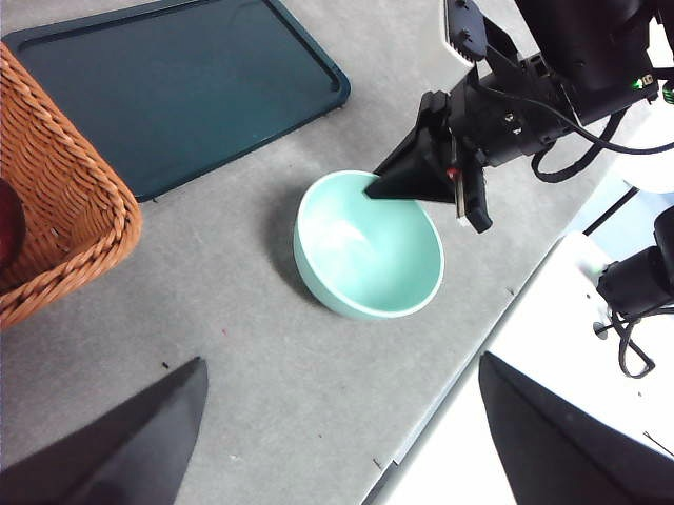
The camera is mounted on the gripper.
Is the bowl at [368, 246] inside 48cm of the manipulator's finger tips?
(A) No
(B) Yes
B
Estimate how far the basket at [64, 210] sits to the left or right of the gripper tips.
(A) 18cm right
(B) 18cm left
B
The basket at [64, 210]: how far in front of the fingers, along the direction the hand points?
(A) 39cm
(B) 18cm
B
how far from the dark green tray at [179, 84] are the gripper tips right now
(A) 36cm
(B) 19cm
A
